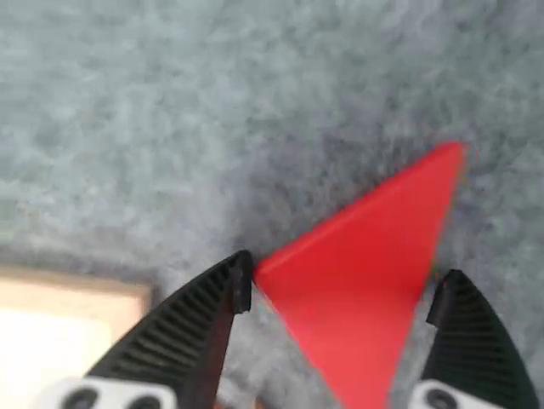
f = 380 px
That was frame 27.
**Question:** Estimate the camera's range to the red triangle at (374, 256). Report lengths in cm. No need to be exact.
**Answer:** 11

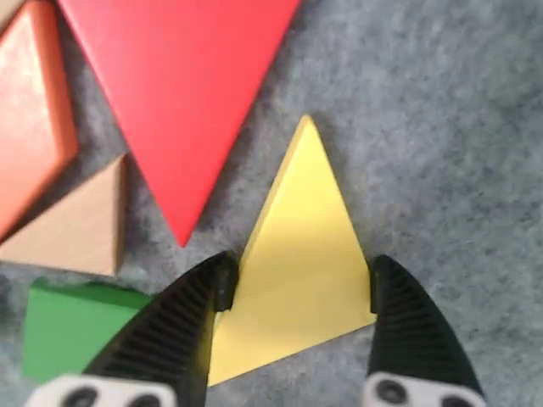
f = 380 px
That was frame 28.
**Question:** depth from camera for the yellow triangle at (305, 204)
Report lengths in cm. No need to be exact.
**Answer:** 10

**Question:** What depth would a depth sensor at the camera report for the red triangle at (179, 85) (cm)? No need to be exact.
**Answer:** 9

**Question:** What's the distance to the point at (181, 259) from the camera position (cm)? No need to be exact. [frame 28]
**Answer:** 11

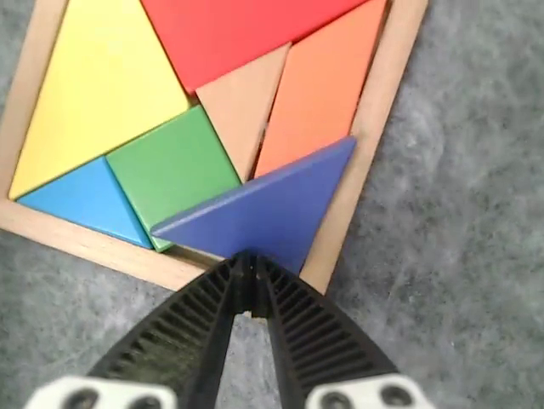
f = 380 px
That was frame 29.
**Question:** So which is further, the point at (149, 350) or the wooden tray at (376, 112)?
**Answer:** wooden tray at (376, 112)

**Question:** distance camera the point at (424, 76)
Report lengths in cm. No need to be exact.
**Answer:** 13

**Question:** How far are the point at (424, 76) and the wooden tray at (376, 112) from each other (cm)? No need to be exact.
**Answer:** 2

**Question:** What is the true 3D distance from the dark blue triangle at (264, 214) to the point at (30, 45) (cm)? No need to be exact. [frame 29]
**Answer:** 10

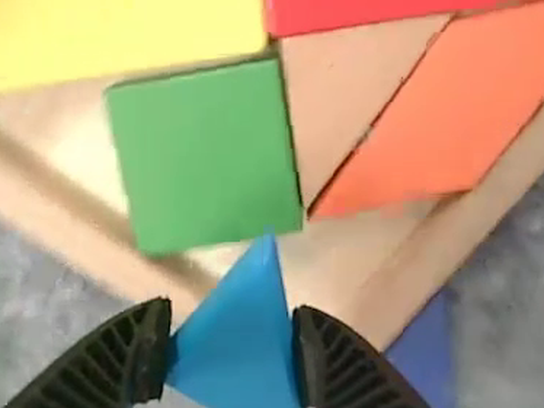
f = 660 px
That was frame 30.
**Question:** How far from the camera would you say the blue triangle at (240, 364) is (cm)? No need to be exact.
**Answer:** 11

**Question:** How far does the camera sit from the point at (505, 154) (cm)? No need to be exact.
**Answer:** 14

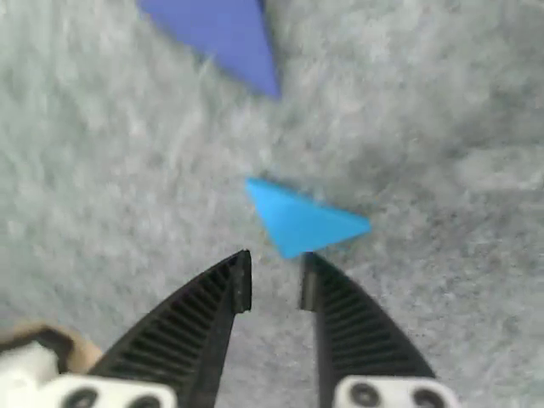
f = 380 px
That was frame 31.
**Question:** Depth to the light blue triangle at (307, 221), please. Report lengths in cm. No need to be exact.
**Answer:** 14

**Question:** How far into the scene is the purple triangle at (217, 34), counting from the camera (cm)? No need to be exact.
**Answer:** 11

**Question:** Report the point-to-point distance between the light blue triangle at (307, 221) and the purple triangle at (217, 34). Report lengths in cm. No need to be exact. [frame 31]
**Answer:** 7

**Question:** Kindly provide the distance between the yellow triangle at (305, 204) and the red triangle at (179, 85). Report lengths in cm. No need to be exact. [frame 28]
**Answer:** 4

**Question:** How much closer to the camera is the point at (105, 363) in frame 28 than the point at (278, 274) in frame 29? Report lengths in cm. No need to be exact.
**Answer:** 4

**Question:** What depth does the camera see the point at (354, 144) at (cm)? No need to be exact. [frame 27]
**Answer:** 11

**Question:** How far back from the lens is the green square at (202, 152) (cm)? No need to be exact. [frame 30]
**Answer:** 14

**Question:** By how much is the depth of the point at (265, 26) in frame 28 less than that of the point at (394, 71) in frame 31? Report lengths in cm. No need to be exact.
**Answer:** 4

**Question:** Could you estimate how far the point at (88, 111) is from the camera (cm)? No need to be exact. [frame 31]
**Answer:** 13

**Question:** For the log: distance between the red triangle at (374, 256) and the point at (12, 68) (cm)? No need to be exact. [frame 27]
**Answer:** 12

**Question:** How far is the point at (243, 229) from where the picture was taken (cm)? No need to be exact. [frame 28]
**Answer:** 11

